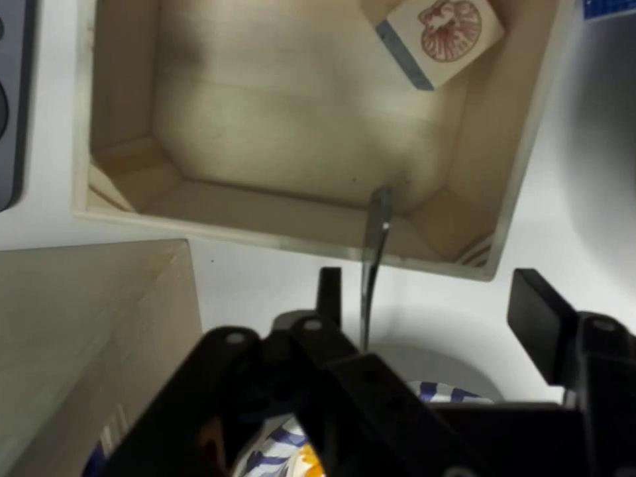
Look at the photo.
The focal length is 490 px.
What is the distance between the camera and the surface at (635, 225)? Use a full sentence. The surface at (635, 225) is at a depth of 21.3 centimeters.
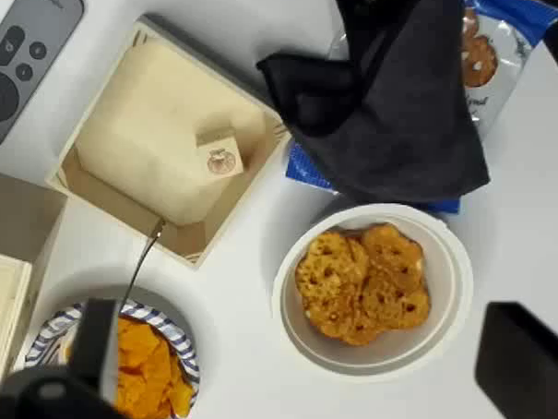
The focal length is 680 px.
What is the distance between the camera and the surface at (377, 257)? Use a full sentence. The surface at (377, 257) is at a depth of 55.1 centimeters.
